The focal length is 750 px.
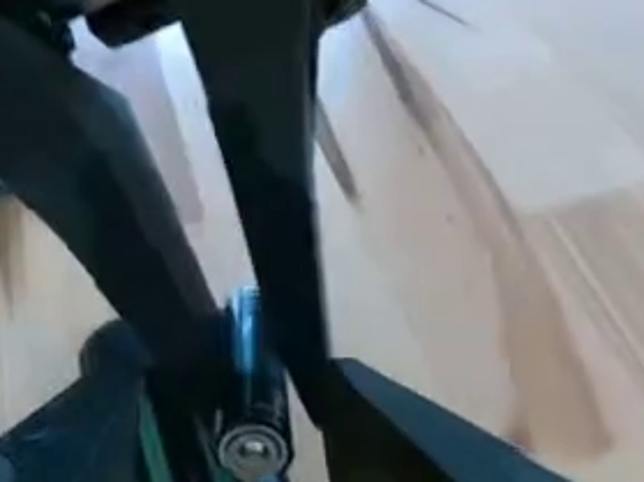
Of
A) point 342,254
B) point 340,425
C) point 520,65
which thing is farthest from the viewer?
point 520,65

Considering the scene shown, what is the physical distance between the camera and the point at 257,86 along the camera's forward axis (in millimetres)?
110

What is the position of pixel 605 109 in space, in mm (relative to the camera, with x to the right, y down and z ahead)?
(86, -41, 256)

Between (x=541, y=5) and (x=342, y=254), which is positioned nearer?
(x=342, y=254)

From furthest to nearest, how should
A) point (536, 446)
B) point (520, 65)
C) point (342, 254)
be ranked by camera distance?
point (520, 65), point (342, 254), point (536, 446)

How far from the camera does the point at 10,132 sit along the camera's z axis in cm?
10.8

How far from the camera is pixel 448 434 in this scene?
8.1 cm

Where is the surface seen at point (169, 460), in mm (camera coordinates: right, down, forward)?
(-31, 45, 150)

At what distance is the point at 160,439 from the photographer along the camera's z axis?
15.0 centimetres

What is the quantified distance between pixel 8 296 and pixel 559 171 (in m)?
0.17

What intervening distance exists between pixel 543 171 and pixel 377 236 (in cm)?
5.4

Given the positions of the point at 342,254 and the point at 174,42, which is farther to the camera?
the point at 174,42

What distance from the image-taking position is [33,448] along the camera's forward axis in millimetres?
69

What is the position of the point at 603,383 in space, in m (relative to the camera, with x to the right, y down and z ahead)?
(0.064, 0.034, 0.190)

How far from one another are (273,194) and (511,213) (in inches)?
5.15

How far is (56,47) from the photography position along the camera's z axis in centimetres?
11.8

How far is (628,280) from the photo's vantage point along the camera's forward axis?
8.27 inches

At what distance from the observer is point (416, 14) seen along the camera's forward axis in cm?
30.2

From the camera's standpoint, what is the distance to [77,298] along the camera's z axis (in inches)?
8.45

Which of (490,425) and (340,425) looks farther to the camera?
(490,425)

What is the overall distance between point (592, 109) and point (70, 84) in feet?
0.62

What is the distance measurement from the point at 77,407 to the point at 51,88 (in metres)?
0.05
